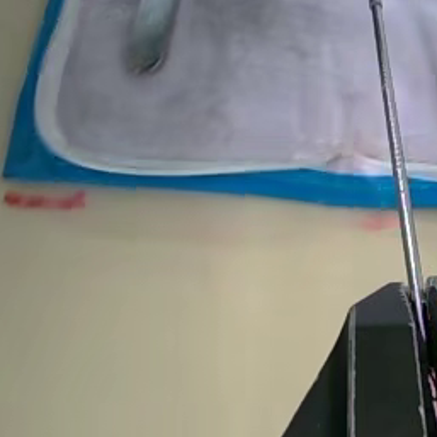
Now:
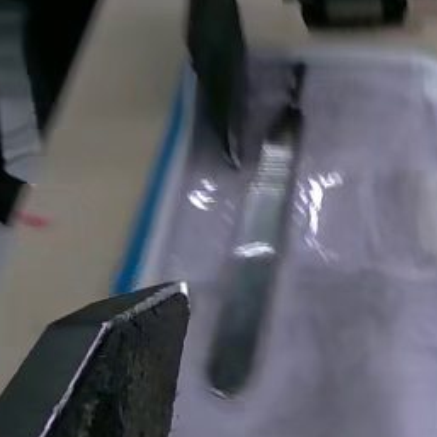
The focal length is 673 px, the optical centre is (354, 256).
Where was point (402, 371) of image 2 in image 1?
[271, 66]
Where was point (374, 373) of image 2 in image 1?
[251, 66]
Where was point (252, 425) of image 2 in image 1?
[158, 95]
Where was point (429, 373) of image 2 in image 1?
[291, 69]
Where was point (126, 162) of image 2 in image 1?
out of view
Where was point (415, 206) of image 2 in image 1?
out of view
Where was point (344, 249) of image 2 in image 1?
out of view
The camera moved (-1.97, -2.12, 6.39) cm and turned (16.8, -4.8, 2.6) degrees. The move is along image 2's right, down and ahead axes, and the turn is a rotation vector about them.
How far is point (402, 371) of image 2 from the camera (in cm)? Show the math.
Same point in image 1: (271, 66)
Lens distortion: small
Without the rotation = (271, 66) rotated by (-16.8, 4.8, -2.6) degrees = (326, 271)
Parallax in y = 271 − 371 = -100 px
Pixels from centre = 271 − 256 = 15 px
Depth = (focal length × move down − pixels from centre × move ahead) / parallax = (673 × (-2.12) − 15 × 6.39) / (-100) = (-1426.76 − 95.85) / (-100) = -1522.61 / (-100) = 15.2 cm
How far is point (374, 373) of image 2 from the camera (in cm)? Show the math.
Same point in image 1: (251, 66)
Lens distortion: small
Without the rotation = (251, 66) rotated by (-16.8, 4.8, -2.6) degrees = (307, 272)
Parallax in y = 272 − 373 = -101 px
Pixels from centre = 272 − 256 = 16 px
Depth = (focal length × move down − pixels from centre × move ahead) / parallax = (673 × (-2.12) − 16 × 6.39) / (-101) = (-1426.76 − 102.24) / (-101) = -1529 / (-101) = 15.1 cm
